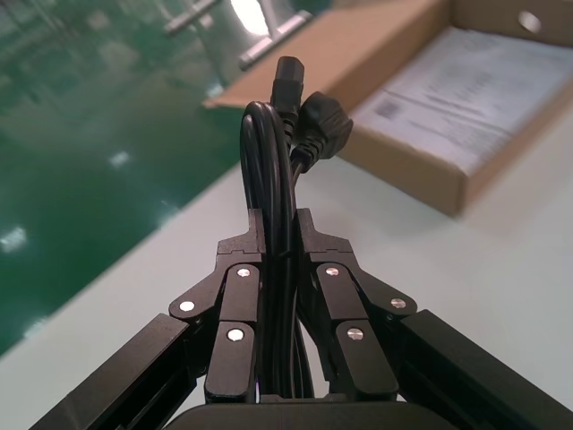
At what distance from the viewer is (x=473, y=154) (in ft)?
1.181

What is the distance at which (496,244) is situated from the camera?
30.8 centimetres

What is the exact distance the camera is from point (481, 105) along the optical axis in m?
0.395

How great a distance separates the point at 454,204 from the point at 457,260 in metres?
0.044

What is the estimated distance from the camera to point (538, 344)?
0.856ft

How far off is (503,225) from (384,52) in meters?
0.232

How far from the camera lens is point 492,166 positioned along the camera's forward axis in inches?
12.61

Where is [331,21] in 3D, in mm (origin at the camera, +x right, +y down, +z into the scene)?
(64, -279, 569)

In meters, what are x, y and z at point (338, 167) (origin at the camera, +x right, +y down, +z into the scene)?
(0.052, -0.049, 0.403)

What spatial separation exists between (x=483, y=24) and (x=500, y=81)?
0.318 ft

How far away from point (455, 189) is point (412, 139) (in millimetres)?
105

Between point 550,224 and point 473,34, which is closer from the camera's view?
point 550,224

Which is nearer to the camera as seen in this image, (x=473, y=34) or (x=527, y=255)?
(x=527, y=255)

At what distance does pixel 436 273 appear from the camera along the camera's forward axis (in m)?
0.306

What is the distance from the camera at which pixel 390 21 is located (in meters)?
0.458

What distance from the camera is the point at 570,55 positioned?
16.01 inches

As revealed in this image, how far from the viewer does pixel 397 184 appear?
1.181 ft

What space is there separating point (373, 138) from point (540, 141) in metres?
0.147

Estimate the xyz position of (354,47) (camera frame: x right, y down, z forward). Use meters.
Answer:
(0.077, -0.190, 0.452)

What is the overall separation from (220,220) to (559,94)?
0.322 meters
